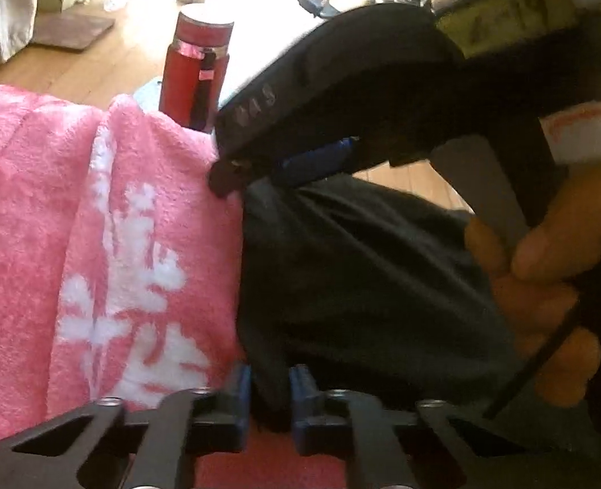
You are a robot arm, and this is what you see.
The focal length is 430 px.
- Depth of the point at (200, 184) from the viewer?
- Approx. 0.214m.
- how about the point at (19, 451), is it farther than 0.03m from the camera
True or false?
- True.
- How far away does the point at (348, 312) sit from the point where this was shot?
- Approx. 0.192m.
